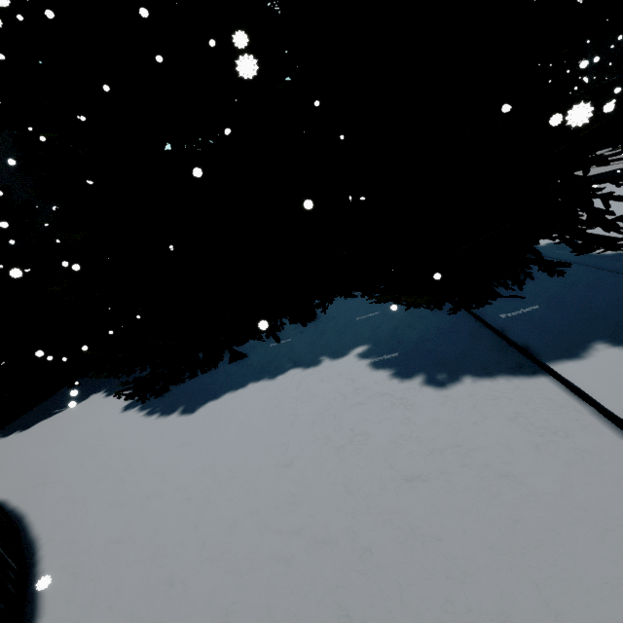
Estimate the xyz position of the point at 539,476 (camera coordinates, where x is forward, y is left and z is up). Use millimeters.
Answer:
(2914, -2135, -1544)

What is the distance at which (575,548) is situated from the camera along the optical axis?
91.9 inches

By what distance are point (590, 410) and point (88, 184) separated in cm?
883

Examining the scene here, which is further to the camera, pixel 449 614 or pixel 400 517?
pixel 400 517

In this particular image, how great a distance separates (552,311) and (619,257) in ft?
9.94

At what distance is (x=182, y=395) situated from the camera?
304 inches

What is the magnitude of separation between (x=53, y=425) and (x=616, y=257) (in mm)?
14746

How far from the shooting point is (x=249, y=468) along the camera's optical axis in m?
4.39

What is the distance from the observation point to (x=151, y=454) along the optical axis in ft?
18.6

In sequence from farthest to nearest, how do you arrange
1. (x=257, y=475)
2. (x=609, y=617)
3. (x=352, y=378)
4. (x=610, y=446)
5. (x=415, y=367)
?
(x=352, y=378), (x=415, y=367), (x=257, y=475), (x=610, y=446), (x=609, y=617)

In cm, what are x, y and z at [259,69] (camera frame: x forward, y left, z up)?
(647, 108, 502)

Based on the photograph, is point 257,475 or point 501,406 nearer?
point 501,406

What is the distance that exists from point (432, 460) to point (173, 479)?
3791mm

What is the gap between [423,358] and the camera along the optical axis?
5.48 meters

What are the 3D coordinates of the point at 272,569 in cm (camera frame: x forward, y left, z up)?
(296, 38, -246)

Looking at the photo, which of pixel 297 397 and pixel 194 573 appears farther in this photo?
pixel 297 397

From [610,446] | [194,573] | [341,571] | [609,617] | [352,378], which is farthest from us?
[352,378]

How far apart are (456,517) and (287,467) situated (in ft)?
6.95

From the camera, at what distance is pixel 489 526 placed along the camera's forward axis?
2682 mm

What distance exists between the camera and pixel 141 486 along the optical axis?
4887 mm

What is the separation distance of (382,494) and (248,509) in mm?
1623

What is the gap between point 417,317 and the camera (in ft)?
23.7

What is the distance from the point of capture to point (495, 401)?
3979 mm
